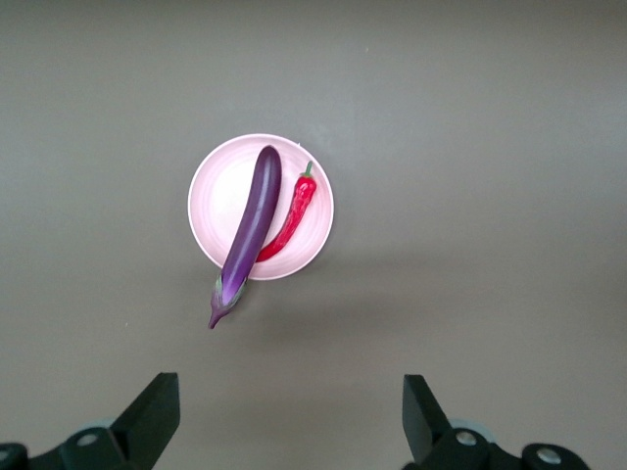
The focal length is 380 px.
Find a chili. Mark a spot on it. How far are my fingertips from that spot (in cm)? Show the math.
Where the fingertips would meet: pixel (292, 382), depth ≈ 16.4 cm
Chili: pixel (306, 185), depth ≈ 51.2 cm
Ahead = object depth - fingertip depth = 51.2 - 16.4 = 34.8 cm
Right of the fingertips ≈ -0.4 cm
Down from the fingertips ≈ -13.5 cm
Total distance = √(ahead² + right² + down²) = √(34.8² + (-0.4)² + (-13.5)²) = 37.3 cm
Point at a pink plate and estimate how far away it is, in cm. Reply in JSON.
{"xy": [220, 183], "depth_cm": 52.8}
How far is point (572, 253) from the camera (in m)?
0.549
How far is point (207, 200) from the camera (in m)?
0.525
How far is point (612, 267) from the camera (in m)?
0.552
